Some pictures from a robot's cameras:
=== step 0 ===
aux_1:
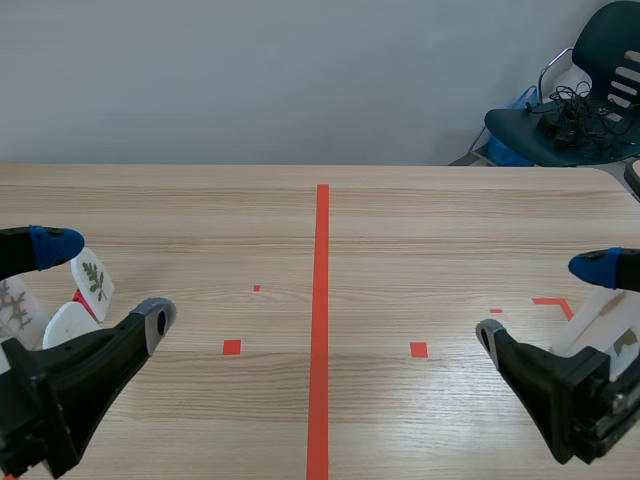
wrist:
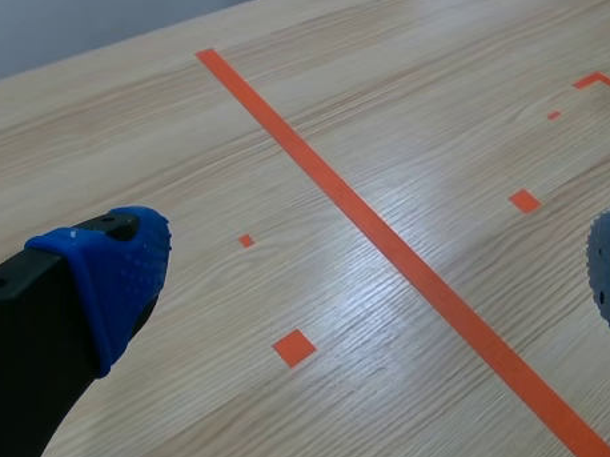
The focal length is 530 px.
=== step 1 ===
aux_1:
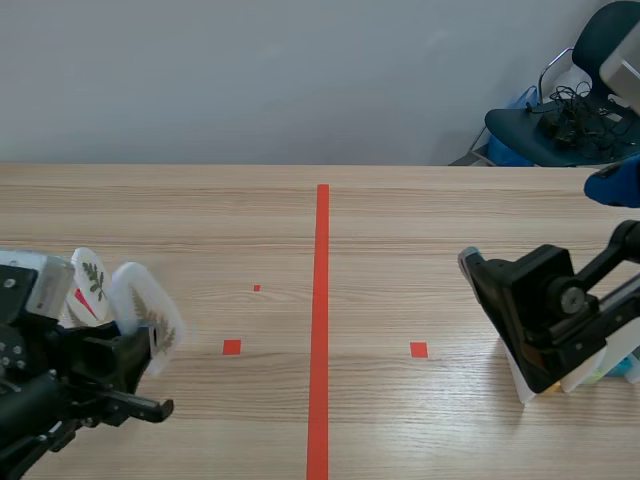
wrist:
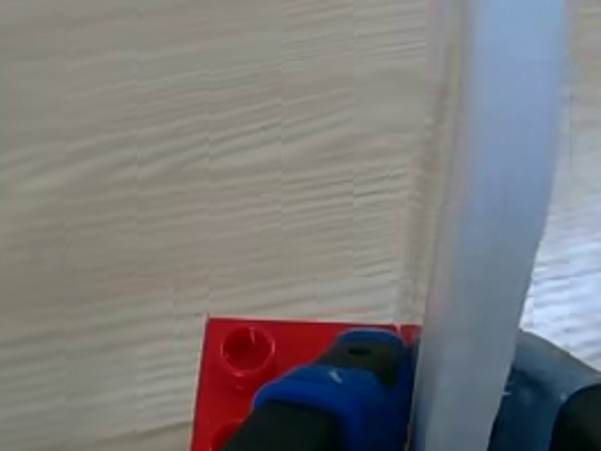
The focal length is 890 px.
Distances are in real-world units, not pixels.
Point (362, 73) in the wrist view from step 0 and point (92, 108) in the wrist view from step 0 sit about 25 cm from each other.
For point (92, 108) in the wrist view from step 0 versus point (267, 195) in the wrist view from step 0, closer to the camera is point (267, 195) in the wrist view from step 0.
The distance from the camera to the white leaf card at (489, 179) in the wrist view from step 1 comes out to 9 cm.
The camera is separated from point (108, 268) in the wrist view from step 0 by 10 cm.
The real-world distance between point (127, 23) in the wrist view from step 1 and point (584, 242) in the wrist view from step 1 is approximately 16 cm.
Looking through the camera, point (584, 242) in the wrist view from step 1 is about 25 cm away.
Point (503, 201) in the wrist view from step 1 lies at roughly 9 cm from the camera.
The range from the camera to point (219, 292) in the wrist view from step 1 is 24 cm.
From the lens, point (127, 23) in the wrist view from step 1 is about 29 cm away.
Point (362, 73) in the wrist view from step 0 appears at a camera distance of 51 cm.
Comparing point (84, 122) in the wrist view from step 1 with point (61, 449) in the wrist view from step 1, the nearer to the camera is point (61, 449) in the wrist view from step 1.
